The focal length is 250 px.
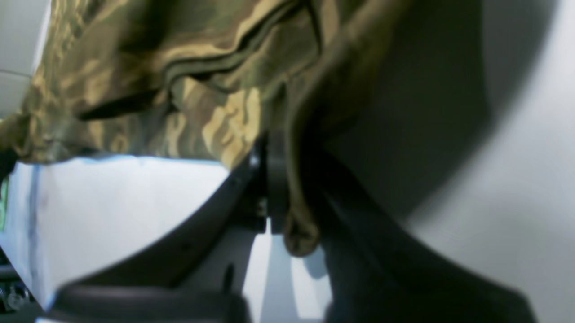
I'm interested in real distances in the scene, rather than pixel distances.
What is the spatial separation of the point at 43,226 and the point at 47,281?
0.09 metres

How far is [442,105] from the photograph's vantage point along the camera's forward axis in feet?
0.35

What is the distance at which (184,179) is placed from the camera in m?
0.20

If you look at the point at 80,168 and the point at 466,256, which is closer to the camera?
the point at 466,256

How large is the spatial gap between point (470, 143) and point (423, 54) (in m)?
0.04

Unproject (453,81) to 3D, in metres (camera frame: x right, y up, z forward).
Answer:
(0.070, 0.034, 0.104)

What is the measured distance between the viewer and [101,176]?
298mm

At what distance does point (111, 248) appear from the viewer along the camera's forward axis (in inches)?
10.85

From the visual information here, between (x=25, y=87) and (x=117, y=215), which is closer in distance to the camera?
(x=117, y=215)

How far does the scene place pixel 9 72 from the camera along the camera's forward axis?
1.742 feet

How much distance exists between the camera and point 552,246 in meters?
0.08

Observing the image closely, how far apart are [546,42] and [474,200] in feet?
0.21

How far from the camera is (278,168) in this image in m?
0.09

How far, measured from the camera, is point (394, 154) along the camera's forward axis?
0.12 m

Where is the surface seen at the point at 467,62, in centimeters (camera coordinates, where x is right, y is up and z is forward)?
(7.5, 4.2, 10.2)

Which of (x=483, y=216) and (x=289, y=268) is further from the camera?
(x=289, y=268)

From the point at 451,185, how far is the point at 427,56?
5.8 cm

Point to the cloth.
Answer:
(179,81)
